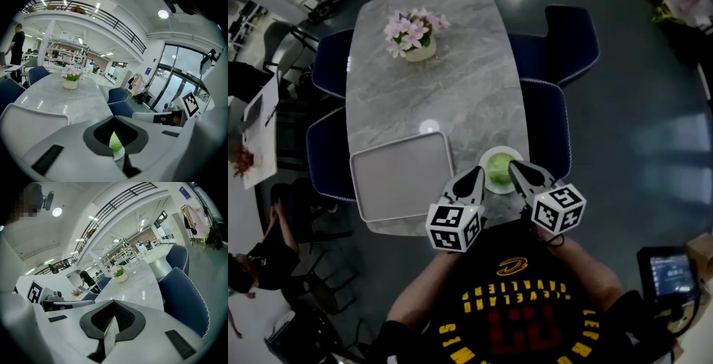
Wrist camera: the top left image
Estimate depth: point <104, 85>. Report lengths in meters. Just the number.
3.802
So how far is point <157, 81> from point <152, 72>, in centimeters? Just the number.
63.8
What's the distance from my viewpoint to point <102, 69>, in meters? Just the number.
5.922
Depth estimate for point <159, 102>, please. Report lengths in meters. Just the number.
2.436
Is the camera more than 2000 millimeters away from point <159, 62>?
yes
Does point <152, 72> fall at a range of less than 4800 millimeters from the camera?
yes
